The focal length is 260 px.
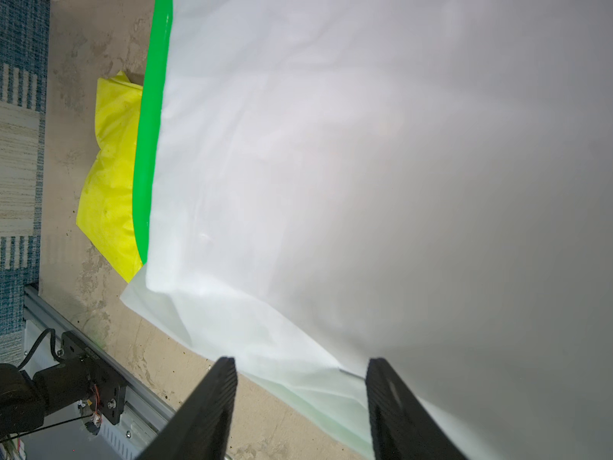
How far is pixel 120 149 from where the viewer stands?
0.33 m

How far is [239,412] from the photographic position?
0.29 metres

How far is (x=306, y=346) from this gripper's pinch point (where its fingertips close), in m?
0.02

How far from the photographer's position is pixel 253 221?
118 mm

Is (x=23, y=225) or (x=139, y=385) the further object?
(x=23, y=225)

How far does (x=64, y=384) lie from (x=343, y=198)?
21.05 inches

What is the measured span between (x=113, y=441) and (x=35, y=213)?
1.609ft

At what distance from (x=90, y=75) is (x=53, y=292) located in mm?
402

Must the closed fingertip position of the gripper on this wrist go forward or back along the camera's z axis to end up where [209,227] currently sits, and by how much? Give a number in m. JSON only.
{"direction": "forward", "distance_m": 0.039}

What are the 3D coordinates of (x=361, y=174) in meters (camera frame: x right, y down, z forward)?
(0.021, -0.020, 0.098)

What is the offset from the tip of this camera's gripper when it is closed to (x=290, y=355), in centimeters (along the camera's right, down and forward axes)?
(-0.7, 0.6, 2.8)

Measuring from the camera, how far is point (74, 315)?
0.47m

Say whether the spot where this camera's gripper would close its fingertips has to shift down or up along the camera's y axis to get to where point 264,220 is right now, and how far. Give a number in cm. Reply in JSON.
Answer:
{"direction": "up", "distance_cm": 5.4}

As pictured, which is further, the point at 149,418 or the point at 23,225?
the point at 23,225

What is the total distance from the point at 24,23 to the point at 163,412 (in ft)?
2.41

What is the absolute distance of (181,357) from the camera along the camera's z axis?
0.34 m

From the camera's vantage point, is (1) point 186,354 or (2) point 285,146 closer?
(2) point 285,146

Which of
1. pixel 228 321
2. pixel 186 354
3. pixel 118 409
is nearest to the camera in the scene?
pixel 228 321

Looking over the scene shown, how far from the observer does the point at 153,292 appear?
0.541ft

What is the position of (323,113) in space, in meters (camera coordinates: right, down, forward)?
(0.007, -0.042, 0.100)

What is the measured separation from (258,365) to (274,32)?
5.76 inches

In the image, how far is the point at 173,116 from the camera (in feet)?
0.49

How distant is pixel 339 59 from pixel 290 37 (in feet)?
0.09

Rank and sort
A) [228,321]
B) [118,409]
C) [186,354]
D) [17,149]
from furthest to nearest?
[17,149] → [118,409] → [186,354] → [228,321]

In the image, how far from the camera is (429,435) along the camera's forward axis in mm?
62

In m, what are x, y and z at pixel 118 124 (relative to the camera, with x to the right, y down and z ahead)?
(-0.256, -0.135, 0.345)

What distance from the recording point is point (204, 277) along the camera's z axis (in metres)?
0.14
